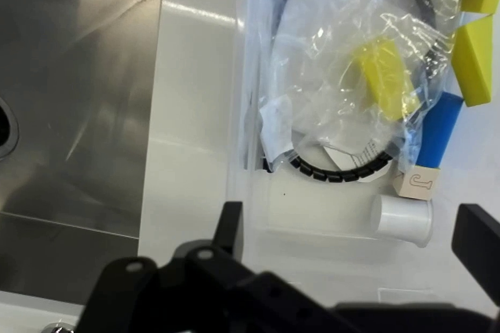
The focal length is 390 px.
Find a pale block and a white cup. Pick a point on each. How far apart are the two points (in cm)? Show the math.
Pale block: at (423, 183), depth ≈ 33.7 cm
White cup: at (403, 219), depth ≈ 34.5 cm
Difference across the image ≈ 3.5 cm
Depth difference = 34.5 - 33.7 = 0.8 cm
Straight-line distance = √(difference across the image² + depth difference²) = √(3.5² + 0.8²) = 3.6 cm
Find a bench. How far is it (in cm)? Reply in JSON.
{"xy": [190, 143], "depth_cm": 36.5}
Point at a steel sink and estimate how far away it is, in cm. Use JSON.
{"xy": [83, 62], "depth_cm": 50.6}
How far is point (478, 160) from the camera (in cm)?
36.5
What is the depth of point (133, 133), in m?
0.544
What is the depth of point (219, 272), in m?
0.106
